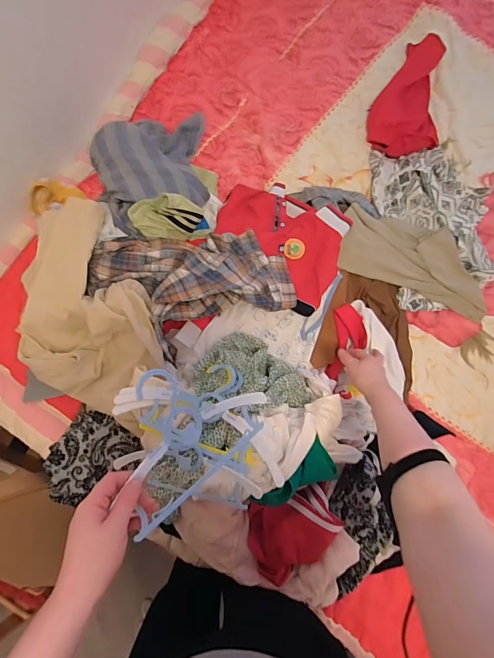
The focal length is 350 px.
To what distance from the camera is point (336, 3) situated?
0.926m

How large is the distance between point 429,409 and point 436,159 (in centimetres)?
61.2

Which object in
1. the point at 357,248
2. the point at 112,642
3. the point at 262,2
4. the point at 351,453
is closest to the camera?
the point at 351,453

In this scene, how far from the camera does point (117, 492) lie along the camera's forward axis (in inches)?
15.81

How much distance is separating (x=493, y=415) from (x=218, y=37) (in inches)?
45.51

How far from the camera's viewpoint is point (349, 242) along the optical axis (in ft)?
2.707

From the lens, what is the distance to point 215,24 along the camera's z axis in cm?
90.2

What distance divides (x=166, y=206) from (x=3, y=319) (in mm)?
463

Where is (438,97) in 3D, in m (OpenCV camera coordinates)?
(0.489, -0.590, 0.893)

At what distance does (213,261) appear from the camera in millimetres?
723

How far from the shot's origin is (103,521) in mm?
369

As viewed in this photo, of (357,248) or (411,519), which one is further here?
(357,248)

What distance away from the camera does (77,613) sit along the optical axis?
12.87 inches

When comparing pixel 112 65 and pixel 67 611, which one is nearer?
pixel 67 611

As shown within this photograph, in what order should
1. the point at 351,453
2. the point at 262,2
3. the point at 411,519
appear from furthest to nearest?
the point at 262,2 > the point at 351,453 > the point at 411,519

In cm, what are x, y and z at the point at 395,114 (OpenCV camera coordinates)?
(36.4, -52.5, 85.6)

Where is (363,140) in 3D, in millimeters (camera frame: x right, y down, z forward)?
(296, -480, 889)

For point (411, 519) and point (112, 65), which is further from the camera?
point (112, 65)

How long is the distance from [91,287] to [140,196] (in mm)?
212

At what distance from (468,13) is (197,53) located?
0.720 m

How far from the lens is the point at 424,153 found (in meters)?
0.878

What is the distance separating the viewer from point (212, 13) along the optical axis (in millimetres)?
904

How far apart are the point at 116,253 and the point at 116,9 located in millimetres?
612
